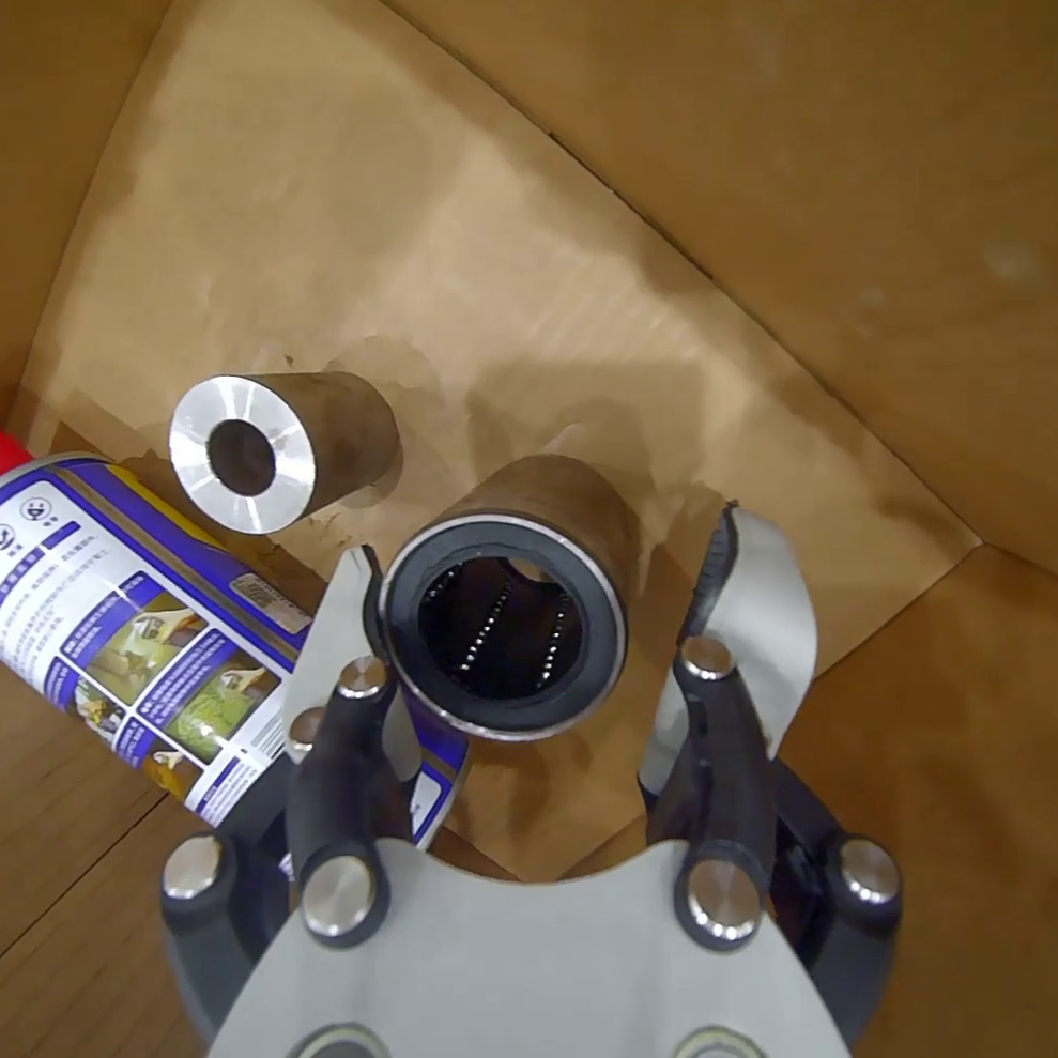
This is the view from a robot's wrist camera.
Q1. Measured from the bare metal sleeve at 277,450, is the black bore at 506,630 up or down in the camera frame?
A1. down

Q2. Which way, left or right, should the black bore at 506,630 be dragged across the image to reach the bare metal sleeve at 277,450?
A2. left

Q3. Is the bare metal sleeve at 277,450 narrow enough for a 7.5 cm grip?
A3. yes

